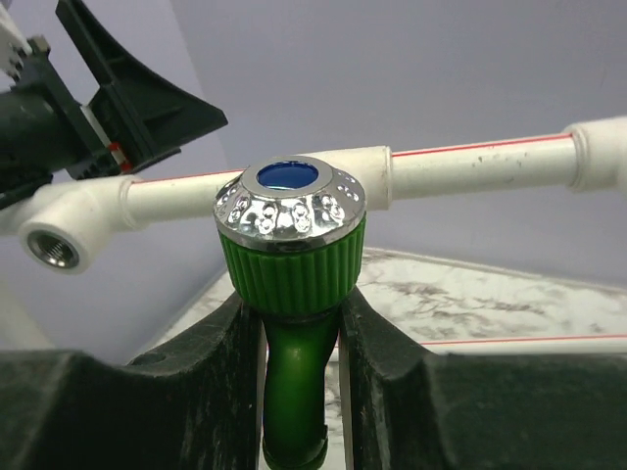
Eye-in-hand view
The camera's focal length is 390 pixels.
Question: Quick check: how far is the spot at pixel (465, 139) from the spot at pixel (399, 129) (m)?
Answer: approximately 0.10 m

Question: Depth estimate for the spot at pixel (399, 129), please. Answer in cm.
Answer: approximately 62 cm

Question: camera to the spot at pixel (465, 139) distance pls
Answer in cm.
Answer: approximately 58 cm

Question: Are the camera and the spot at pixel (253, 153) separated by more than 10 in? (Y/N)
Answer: Y

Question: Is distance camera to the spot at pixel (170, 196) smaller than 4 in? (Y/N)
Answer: N

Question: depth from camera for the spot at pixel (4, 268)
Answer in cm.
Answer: approximately 50 cm

